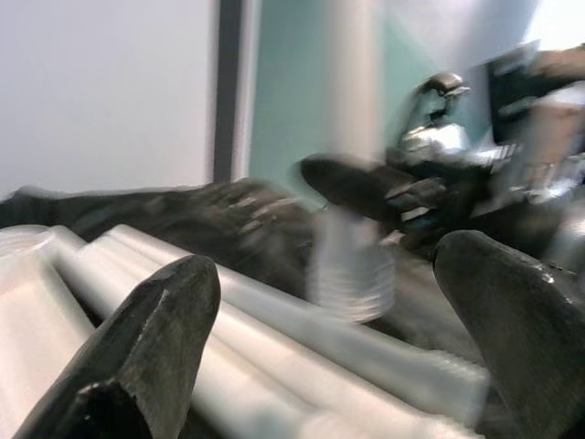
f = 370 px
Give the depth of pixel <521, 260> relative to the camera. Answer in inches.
3.1 inches
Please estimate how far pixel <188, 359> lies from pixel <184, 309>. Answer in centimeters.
1.1 centimeters
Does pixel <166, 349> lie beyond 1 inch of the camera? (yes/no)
Yes
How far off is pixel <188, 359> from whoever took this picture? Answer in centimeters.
7.9 centimeters
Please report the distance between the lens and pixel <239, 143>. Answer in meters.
0.831 meters
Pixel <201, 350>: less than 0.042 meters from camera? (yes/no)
No
